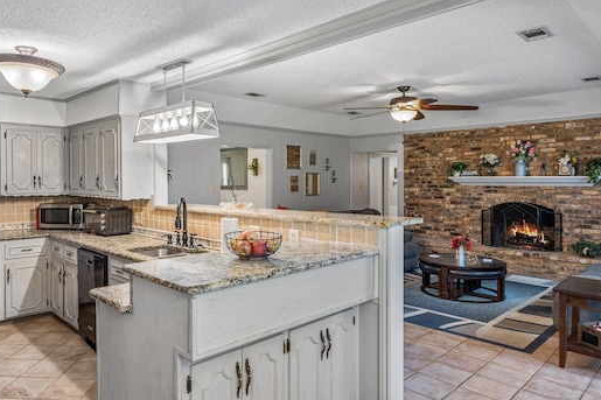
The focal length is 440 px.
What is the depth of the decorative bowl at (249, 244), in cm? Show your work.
Edges: (225, 244), (282, 240)
True size ≈ 30.0 cm
Size in pixels = sqrt((282 - 225)^2 + (244 - 240)^2) = 57 px
Distance from the camera = focal length * true size / size in pixels = 440 * 30.0 / 57 = 231.6 cm
